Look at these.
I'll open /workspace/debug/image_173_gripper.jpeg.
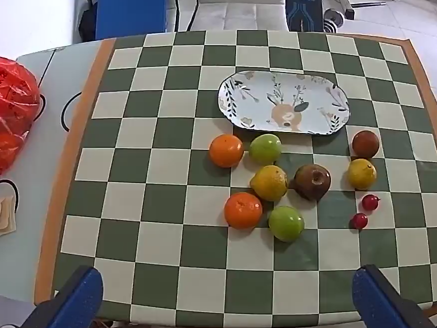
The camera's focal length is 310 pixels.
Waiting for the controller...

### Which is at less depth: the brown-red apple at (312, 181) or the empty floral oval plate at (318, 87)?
The brown-red apple

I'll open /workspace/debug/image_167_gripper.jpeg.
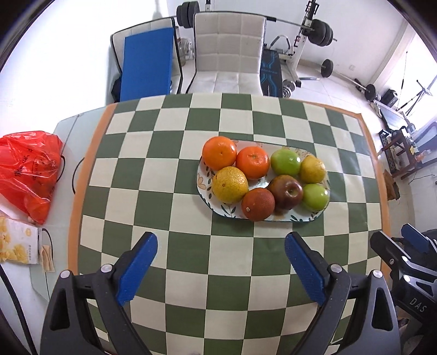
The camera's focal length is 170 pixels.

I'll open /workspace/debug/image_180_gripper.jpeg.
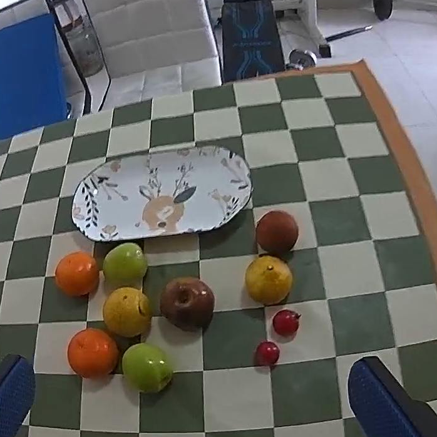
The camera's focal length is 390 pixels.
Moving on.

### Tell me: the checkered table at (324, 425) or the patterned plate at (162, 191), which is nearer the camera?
The checkered table

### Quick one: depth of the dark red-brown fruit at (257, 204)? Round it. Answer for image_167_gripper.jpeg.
About 0.24 m

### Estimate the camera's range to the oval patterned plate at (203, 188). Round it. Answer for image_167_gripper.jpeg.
About 0.30 m

